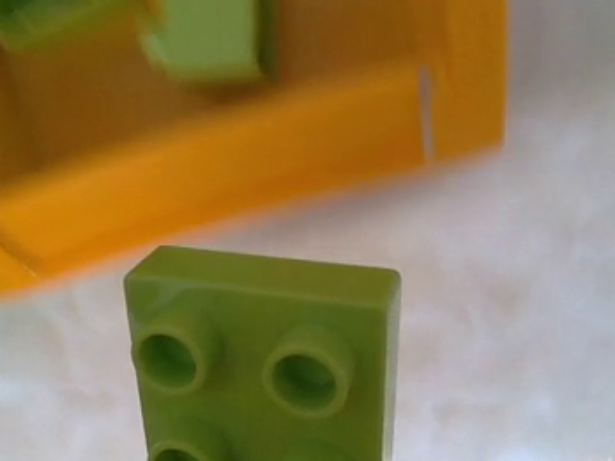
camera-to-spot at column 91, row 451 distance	7.6 inches
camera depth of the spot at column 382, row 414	3.0 inches
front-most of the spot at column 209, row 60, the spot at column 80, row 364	the spot at column 209, row 60
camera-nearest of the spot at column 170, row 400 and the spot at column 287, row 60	the spot at column 170, row 400
